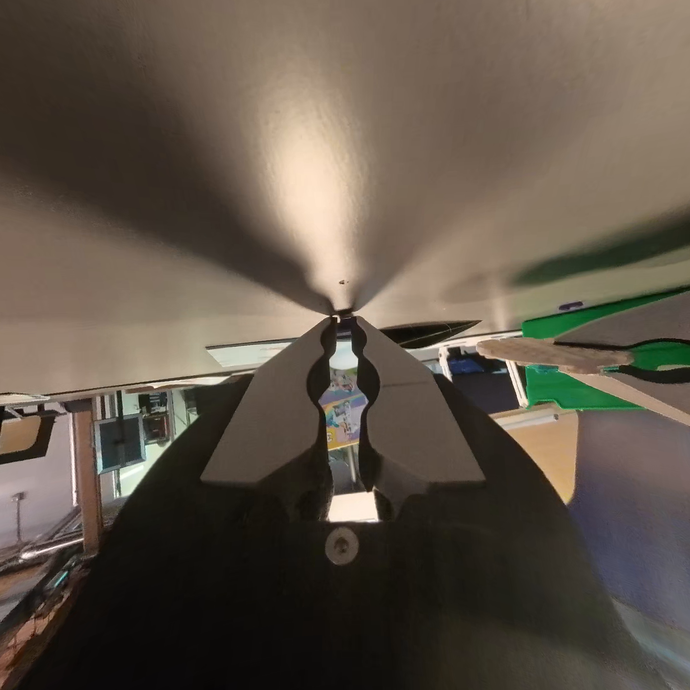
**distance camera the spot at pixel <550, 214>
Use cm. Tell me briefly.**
Its depth is about 7.0cm.

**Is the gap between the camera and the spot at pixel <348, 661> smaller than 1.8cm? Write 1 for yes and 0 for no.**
0

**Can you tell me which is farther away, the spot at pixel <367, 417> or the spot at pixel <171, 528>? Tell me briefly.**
The spot at pixel <367, 417> is further away.

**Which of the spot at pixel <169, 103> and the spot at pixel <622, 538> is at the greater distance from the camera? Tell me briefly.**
It's the spot at pixel <622, 538>.

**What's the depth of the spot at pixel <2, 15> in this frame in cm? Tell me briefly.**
The camera is 2.3cm from the spot at pixel <2, 15>.

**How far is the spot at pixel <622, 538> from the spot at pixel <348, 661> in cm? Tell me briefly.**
They're about 172.1cm apart.

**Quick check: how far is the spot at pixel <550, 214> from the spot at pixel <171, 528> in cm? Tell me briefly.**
About 10.8cm.

